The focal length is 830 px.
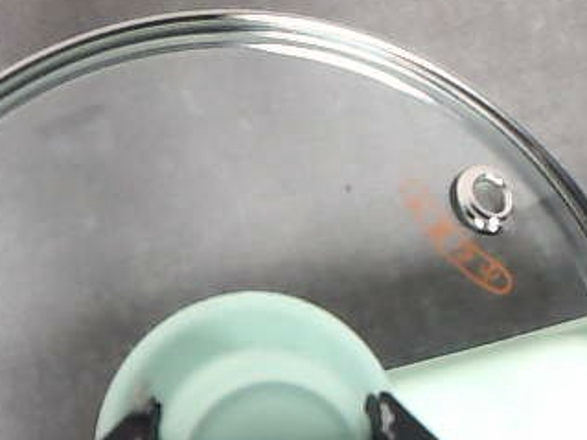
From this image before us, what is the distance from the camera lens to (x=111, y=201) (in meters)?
0.377

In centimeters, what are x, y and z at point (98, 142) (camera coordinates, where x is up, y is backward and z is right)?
(3.6, -38.0, -8.9)

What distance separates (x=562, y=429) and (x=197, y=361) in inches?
8.65

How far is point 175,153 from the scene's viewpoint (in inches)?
15.15

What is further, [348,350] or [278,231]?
[278,231]

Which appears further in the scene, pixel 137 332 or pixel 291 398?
pixel 137 332

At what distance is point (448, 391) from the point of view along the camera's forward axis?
0.973ft

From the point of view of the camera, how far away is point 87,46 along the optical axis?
160mm

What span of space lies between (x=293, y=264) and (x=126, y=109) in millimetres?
106

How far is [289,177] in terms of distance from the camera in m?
0.391

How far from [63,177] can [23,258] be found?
0.040 meters

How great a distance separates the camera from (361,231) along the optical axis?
1.284 ft

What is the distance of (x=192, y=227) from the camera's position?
380 millimetres

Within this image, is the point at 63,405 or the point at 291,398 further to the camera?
the point at 63,405

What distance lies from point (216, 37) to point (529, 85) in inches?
11.30

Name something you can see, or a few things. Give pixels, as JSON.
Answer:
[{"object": "glass lid", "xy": [32, 295]}]

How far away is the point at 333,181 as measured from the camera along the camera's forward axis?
1.291 ft

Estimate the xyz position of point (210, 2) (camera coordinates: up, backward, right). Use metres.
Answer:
(0.105, -0.404, -0.040)
